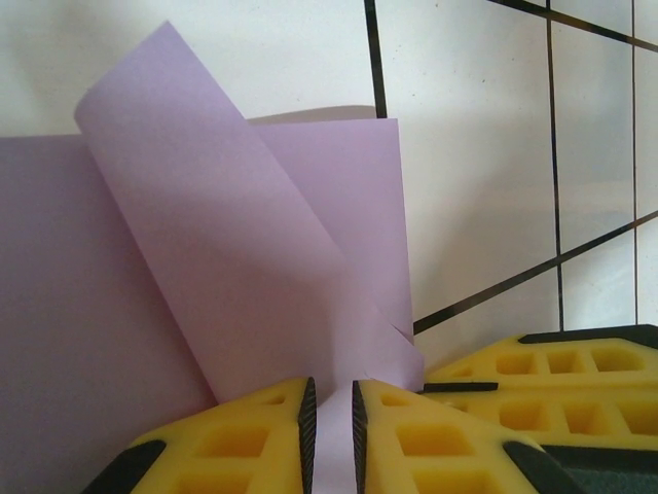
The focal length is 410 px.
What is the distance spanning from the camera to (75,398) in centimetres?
6.7

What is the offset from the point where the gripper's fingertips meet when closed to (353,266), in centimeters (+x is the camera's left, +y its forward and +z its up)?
(-0.5, 0.9, 3.0)

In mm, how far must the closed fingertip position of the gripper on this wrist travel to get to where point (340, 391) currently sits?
7

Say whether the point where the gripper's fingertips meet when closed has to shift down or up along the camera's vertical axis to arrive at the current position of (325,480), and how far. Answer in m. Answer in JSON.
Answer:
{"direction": "down", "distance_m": 0.022}

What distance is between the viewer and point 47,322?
0.065m

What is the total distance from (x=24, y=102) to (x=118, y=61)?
16mm

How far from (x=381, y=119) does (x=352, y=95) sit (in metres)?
0.011

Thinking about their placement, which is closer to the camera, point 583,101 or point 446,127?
point 446,127

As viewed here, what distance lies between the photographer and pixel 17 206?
0.202ft

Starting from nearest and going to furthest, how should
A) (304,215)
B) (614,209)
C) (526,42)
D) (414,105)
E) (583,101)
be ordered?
(304,215) < (414,105) < (526,42) < (583,101) < (614,209)

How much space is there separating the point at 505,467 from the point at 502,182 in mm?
110

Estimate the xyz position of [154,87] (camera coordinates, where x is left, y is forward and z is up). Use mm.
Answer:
(31, 72, 29)

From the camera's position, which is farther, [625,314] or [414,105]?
[625,314]

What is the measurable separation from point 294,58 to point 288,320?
0.058 meters

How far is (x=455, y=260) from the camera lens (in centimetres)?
13.0

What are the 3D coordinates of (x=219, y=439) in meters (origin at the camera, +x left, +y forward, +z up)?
(0.019, 0.070, -0.033)

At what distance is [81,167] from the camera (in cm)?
6.7

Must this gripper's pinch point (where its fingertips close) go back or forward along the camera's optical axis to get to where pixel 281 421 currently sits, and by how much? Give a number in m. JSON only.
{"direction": "back", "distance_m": 0.023}

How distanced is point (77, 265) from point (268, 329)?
38mm

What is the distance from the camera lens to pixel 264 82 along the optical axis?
0.283 ft

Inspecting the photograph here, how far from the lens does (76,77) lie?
0.066 m

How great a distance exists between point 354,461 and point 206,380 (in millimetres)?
47

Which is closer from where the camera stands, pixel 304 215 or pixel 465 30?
pixel 304 215

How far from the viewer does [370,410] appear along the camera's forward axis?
0.074 metres

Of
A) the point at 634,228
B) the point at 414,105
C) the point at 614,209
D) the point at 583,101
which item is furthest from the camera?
the point at 634,228

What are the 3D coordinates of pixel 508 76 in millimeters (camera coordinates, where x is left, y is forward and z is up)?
(-65, 144, 62)

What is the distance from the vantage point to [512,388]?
10.5 cm
